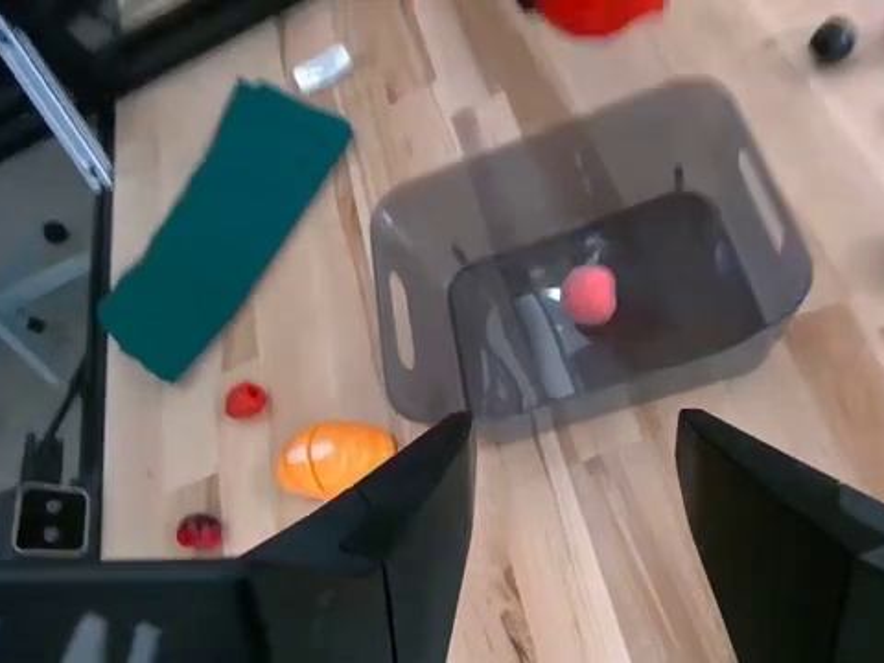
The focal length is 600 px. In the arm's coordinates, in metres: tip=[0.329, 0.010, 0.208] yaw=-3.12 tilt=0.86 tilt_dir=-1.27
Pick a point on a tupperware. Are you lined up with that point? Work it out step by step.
Tupperware: pixel (569, 277)
Spot straight below the gripper: (684, 556)
Offset right in the image ~ -0.045 m
Offset up in the image ~ 0.148 m
Image right, in the arm's axes = (cos(yaw), sin(yaw)) = (cos(-3.12), sin(-3.12)) = (-1.000, -0.022)
Image up, in the arm's axes = (-sin(yaw), cos(yaw)) = (0.022, -1.000)
Move = offset right * image right + offset up * image up = -0.045 * (-1.000, -0.022) + 0.148 * (0.022, -1.000) = (0.048, -0.147) m
Target = tip + move = (0.329, 0.010) + (0.048, -0.147) = (0.377, -0.137) m
Length of the move = sqrt(0.048**2 + (-0.147)**2) = 0.155 m
Lined up (within 0.02 m)? 0.155 >= 0.02, so no
